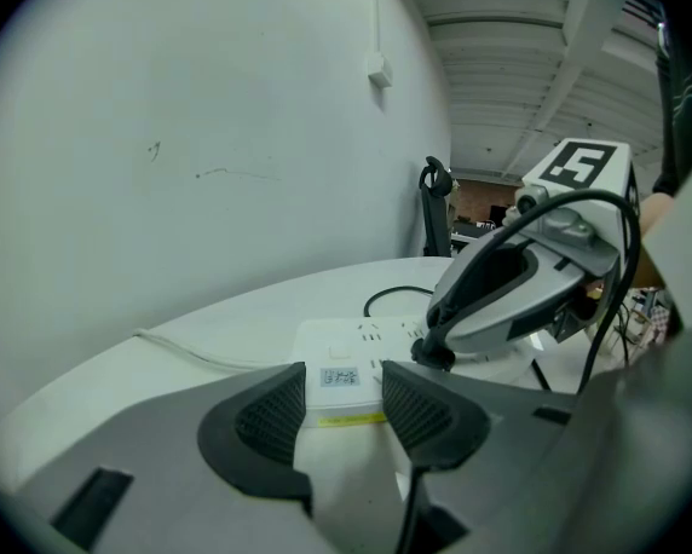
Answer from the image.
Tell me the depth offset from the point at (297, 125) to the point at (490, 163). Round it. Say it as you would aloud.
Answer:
three hundred thirteen centimetres
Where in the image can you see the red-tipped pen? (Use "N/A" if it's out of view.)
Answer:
N/A
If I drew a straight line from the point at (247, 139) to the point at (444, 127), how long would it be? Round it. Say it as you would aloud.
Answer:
two hundred centimetres
